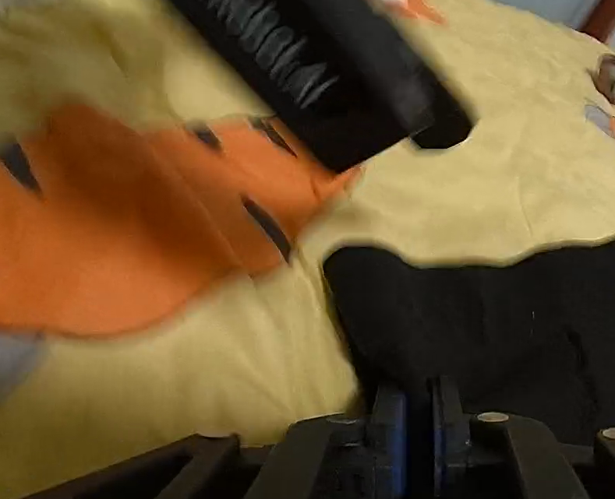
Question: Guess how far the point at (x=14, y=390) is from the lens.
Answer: 12 centimetres

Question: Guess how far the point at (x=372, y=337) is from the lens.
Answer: 16 centimetres

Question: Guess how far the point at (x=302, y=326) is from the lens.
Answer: 17 centimetres

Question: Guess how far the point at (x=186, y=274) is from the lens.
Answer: 17 centimetres

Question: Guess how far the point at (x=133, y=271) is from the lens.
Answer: 16 centimetres

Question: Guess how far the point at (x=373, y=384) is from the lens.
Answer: 16 centimetres

